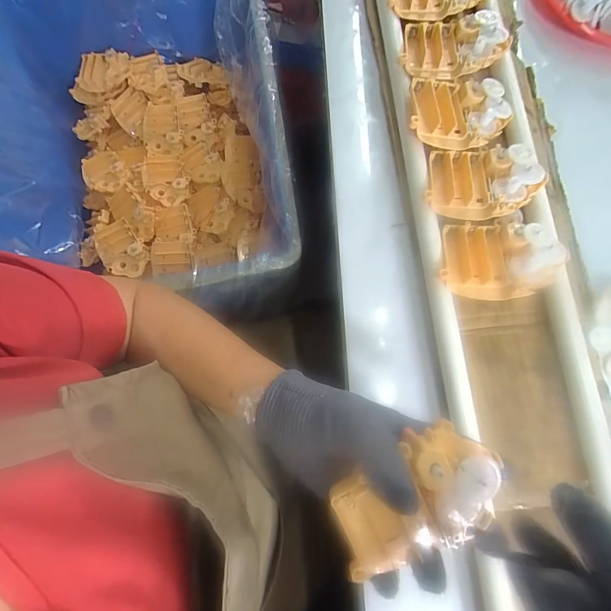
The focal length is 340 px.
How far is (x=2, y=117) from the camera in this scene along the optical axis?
0.48m

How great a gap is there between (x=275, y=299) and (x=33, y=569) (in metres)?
0.49

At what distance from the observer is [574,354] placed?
285 mm

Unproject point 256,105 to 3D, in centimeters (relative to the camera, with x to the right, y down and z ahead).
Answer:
(-6.7, -27.4, 45.9)

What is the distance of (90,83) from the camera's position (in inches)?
23.94

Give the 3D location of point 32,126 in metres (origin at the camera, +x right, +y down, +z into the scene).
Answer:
(-0.431, -0.282, 0.527)

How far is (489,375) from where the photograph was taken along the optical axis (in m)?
0.31

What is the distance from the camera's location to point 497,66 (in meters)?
0.33

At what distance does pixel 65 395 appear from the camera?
0.557 feet

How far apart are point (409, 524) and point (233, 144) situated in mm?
641

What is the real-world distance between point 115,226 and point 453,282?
52.7 cm

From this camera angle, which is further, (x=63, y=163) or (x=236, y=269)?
(x=63, y=163)

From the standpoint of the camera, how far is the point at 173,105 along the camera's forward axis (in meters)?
0.61

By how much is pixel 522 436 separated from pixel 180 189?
0.59m

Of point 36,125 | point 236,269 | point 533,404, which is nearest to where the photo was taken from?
point 533,404

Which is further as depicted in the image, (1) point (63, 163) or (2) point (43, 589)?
(1) point (63, 163)

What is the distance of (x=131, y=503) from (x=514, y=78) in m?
0.47

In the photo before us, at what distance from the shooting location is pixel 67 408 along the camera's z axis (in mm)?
168

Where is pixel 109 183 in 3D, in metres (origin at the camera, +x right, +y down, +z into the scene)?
(-0.340, -0.213, 0.581)

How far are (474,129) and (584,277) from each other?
0.18 m

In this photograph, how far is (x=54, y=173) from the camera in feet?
1.85

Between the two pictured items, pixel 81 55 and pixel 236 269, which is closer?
pixel 236 269

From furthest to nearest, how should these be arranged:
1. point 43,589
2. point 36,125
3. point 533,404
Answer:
point 36,125 > point 533,404 > point 43,589
